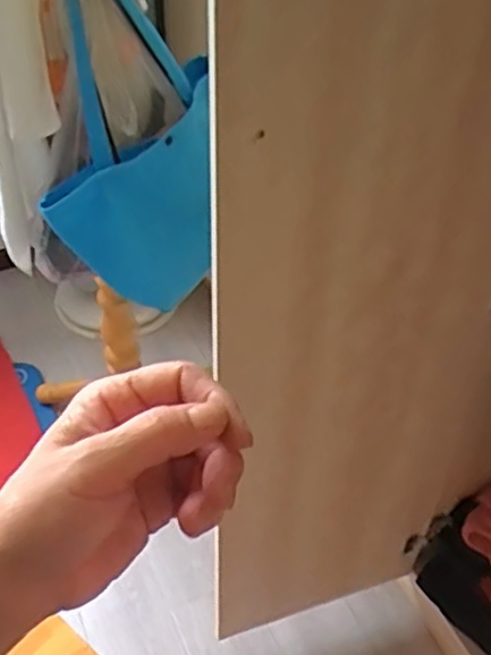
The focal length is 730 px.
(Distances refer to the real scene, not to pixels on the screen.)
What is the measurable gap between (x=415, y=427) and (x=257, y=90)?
24.22 inches

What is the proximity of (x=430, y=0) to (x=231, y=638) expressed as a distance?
1.124m

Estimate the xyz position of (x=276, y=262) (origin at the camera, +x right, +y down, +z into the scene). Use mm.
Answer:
(29, -62, 704)

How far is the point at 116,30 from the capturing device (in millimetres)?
967

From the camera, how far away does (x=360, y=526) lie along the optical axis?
1.178 m

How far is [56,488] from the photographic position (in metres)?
0.279

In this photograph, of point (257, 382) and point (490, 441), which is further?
point (490, 441)

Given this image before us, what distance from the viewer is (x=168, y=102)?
1.061m

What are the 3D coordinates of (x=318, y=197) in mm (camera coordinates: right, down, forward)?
(65, -117, 667)

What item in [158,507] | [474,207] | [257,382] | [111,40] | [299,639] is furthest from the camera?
[299,639]

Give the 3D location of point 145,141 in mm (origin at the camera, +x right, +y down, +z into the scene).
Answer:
(-140, -261, 1021)

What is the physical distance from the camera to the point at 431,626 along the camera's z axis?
1302 millimetres

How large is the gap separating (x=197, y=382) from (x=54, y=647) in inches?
35.15

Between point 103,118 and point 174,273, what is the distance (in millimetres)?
254

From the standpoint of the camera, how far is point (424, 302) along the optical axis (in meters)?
0.843

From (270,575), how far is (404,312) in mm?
564

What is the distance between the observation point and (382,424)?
1.000 m

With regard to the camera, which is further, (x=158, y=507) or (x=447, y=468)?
(x=447, y=468)

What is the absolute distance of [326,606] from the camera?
1.339 m

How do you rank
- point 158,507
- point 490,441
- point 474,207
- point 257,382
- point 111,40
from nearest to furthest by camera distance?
1. point 158,507
2. point 474,207
3. point 257,382
4. point 111,40
5. point 490,441

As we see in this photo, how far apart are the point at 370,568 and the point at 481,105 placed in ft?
2.893

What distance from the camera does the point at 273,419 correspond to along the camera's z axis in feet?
2.920

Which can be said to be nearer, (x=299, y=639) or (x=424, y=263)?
(x=424, y=263)
